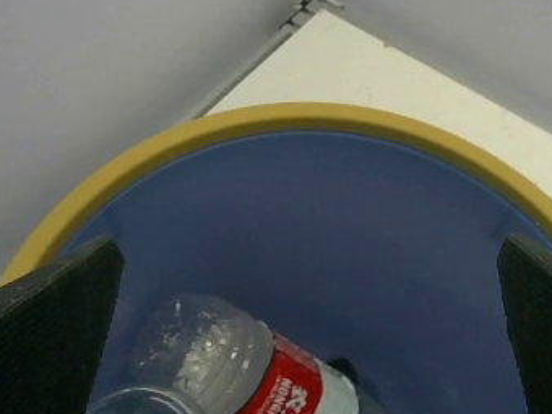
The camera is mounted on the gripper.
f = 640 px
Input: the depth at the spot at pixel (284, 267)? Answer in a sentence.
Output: The depth is 0.382 m.
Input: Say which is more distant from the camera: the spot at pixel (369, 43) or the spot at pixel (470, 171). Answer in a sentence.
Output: It's the spot at pixel (369, 43).
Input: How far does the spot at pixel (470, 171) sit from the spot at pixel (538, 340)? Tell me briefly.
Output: 0.170 m or so.
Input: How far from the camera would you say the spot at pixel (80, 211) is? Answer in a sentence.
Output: It's roughly 0.261 m from the lens.
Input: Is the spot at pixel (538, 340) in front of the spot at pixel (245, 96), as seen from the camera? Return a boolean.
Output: True
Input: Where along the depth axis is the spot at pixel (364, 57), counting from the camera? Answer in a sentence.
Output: It's roughly 0.702 m from the lens.
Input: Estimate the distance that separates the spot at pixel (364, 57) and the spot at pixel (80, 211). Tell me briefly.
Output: About 0.505 m.
